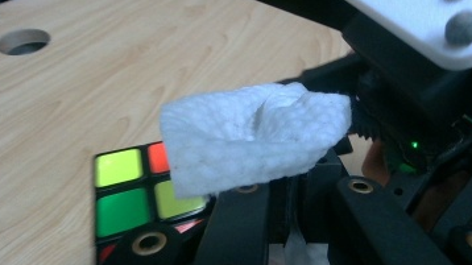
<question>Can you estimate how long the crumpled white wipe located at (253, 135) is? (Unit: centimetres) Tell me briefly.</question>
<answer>5.6 centimeters end to end.</answer>
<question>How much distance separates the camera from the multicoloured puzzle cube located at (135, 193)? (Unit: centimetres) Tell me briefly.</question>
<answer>9.9 centimeters from the camera.</answer>
